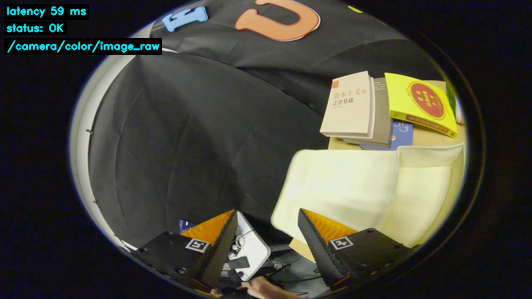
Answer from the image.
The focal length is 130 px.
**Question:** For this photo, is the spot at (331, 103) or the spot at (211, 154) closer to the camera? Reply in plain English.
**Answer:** The spot at (331, 103) is closer.

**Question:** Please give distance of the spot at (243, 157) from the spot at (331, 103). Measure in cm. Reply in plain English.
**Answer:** About 54.5 cm.

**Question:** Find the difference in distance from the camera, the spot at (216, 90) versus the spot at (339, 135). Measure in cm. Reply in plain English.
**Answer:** By about 22.2 cm.

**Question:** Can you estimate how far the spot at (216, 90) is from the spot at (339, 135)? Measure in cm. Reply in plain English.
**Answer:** roughly 63.4 cm

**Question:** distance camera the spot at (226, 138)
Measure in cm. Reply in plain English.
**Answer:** Looks like 67.9 cm.

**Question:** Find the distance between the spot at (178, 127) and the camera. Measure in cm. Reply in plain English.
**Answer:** 56.9 cm, roughly.

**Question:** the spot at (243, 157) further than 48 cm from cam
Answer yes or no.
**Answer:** yes

